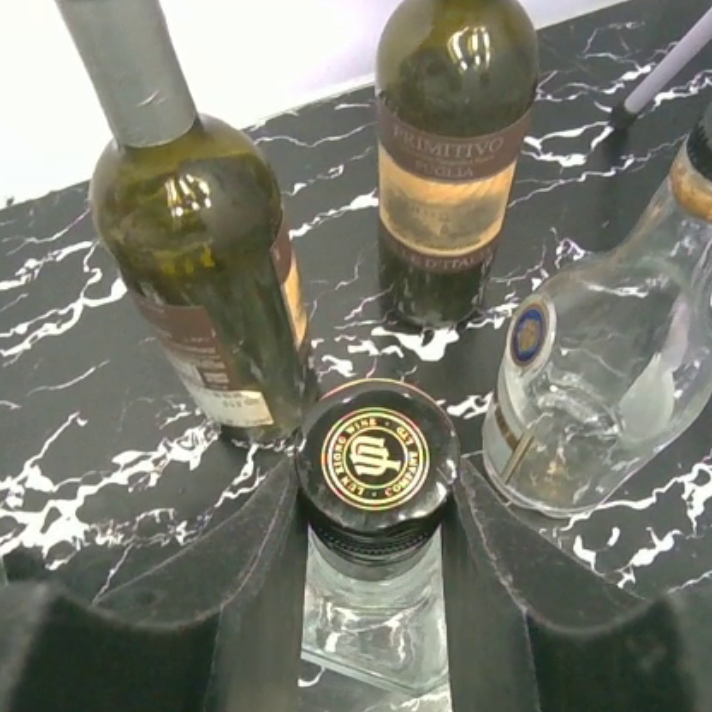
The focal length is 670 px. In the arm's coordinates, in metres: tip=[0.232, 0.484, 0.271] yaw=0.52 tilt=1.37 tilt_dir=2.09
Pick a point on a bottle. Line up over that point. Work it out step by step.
Bottle: at (185, 197)
Spot straight below the gripper: (379, 474)
Gap right in the picture ≈ -0.067 m
Gap up in the picture ≈ 0.112 m
Picture right, in the arm's axes = (cos(yaw), sin(yaw)) = (cos(0.52), sin(0.52)) = (0.868, 0.497)
Picture up, in the arm's axes = (-sin(yaw), cos(yaw)) = (-0.497, 0.868)
Move = gap right × picture right + gap up × picture up = -0.067 × (0.868, 0.497) + 0.112 × (-0.497, 0.868) = (-0.114, 0.064) m
New position = tip + move = (0.232, 0.484) + (-0.114, 0.064) = (0.118, 0.548) m
Length of the move = √((-0.114)² + 0.064²) = 0.131 m
Already lined up (within 0.02 m)? 0.131 ≥ 0.02, so no
